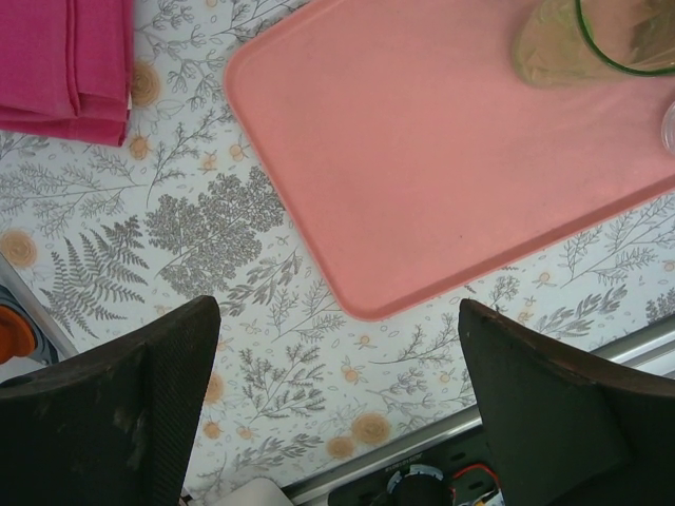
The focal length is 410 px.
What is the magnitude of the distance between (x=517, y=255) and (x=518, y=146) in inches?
3.77

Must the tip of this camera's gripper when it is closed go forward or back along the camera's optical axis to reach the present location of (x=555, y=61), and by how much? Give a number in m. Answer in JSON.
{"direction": "forward", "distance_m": 0.111}

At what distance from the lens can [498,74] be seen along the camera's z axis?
336 millimetres

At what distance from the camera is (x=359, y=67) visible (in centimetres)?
34.5

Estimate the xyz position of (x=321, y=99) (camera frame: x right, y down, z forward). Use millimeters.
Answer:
(-11, -132, 354)

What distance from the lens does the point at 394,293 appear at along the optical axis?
391 millimetres

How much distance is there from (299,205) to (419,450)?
286mm

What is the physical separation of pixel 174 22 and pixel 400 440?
1.497 ft

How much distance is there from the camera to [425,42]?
1.100 ft

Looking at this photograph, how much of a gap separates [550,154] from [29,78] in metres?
0.436

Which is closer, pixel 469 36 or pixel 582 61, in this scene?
pixel 582 61

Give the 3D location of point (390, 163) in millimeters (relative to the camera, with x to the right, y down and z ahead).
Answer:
(50, -79, 362)

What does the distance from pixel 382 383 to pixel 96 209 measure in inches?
13.11

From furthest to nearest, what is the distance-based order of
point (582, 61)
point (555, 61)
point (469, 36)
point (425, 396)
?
point (425, 396)
point (469, 36)
point (555, 61)
point (582, 61)

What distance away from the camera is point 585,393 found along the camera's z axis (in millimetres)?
71

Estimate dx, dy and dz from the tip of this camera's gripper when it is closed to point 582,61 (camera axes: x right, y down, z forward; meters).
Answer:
(0.135, -0.124, 0.074)

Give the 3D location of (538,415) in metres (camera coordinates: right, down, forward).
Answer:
(0.044, 0.035, 0.088)

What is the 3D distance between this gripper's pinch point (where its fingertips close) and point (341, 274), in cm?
24.2

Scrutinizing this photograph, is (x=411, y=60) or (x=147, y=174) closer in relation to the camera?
(x=411, y=60)

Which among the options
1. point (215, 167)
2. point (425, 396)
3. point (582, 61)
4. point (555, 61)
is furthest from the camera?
point (425, 396)

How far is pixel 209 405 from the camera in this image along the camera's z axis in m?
0.447

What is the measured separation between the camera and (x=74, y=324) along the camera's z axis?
1.435 ft

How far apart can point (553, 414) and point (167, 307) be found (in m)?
0.402

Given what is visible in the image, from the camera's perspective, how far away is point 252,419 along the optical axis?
17.55 inches

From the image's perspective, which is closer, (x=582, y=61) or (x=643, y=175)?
(x=582, y=61)

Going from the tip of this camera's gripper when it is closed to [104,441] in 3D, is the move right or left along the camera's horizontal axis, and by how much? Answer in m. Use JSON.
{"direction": "left", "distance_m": 0.044}

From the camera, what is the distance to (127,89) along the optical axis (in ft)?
1.154
